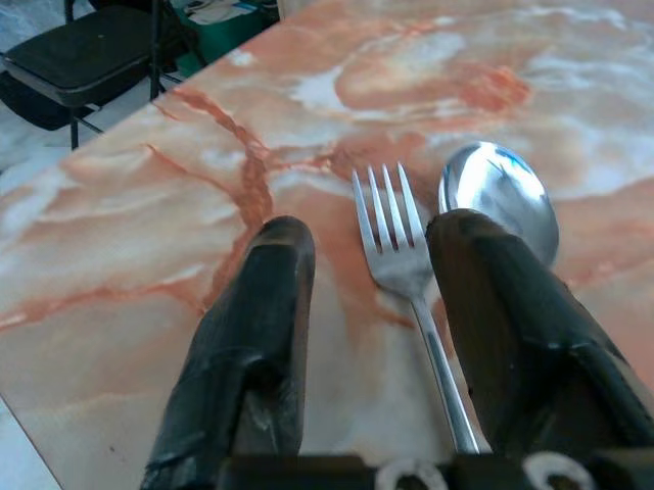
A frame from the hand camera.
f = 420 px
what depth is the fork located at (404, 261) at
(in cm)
Relative to the camera, the fork located at (404, 261) sits at a depth of 14.7 cm.
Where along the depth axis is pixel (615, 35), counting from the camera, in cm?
Relative to the camera, pixel (615, 35) sits at a depth of 24.6 cm.
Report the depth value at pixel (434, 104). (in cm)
From the lens, pixel (434, 104) is about 21.5 cm away.
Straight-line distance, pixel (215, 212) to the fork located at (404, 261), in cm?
The actual distance between pixel (215, 212) and the fork located at (404, 261) is close to 8.4 cm.
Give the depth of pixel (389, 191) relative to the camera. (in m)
In camera coordinates, pixel (389, 191) has a depth of 0.172 m.
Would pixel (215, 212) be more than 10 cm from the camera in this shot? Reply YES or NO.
YES
